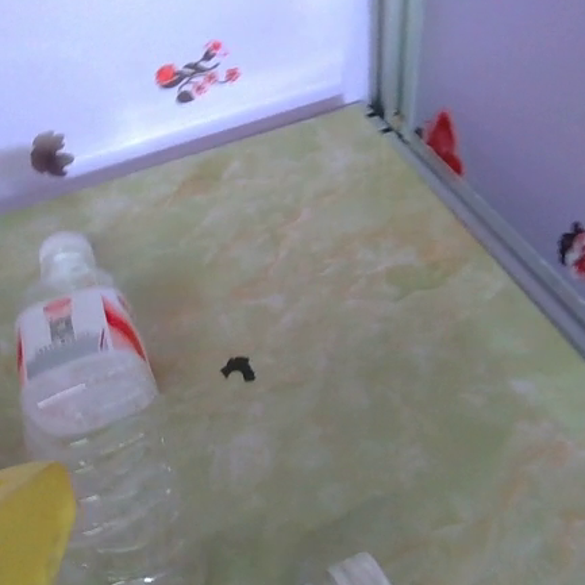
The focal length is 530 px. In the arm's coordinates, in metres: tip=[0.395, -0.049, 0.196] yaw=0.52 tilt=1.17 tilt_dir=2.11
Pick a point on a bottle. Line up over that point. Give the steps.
Bottle: pixel (92, 408)
Where the gripper would land: below the picture
Gap right in the picture ≈ -0.127 m
Gap up in the picture ≈ 0.091 m
Picture right, in the arm's axes = (cos(yaw), sin(yaw)) = (cos(0.52), sin(0.52)) = (0.868, 0.497)
Picture up, in the arm's axes = (-sin(yaw), cos(yaw)) = (-0.497, 0.868)
Move = gap right × picture right + gap up × picture up = -0.127 × (0.868, 0.497) + 0.091 × (-0.497, 0.868) = (-0.155, 0.016) m
Goal = tip + move = (0.395, -0.049) + (-0.155, 0.016) = (0.240, -0.033) m
Length of the move = √((-0.155)² + 0.016²) = 0.156 m
Already lined up (within 0.02 m)? 0.156 ≥ 0.02, so no
